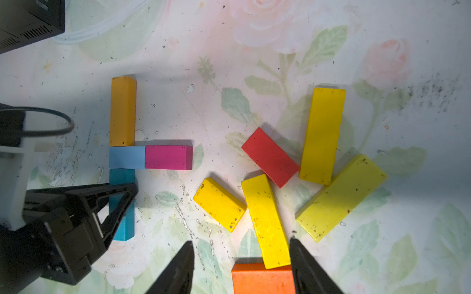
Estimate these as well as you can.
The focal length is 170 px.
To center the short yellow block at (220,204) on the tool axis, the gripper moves 2.0 cm to the left and 4.9 cm down.
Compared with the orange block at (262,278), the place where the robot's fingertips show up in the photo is higher.
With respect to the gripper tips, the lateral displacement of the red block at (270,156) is 3.6 cm to the right.
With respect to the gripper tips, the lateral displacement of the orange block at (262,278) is 2.7 cm to the right.
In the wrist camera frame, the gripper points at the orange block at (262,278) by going down.
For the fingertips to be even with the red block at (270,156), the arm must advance 9.4 cm.
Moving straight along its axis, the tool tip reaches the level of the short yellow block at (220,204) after 8.2 cm.
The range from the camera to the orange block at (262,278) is 17.7 cm.
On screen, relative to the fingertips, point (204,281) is lower.
